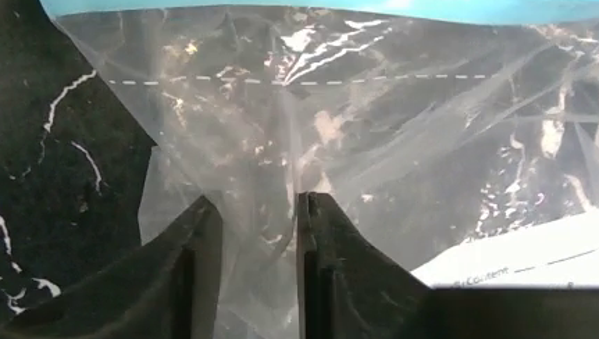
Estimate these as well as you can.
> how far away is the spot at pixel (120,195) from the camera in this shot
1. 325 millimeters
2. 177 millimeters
2. 177 millimeters
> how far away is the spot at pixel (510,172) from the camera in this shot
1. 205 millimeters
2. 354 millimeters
1. 205 millimeters
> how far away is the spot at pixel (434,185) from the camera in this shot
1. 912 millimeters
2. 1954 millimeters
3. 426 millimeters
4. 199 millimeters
4. 199 millimeters
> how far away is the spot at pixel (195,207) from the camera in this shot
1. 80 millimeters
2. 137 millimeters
2. 137 millimeters
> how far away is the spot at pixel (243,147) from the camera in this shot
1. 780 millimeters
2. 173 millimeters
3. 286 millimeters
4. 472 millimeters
2. 173 millimeters
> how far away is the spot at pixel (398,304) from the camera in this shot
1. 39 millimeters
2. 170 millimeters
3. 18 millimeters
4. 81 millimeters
4. 81 millimeters
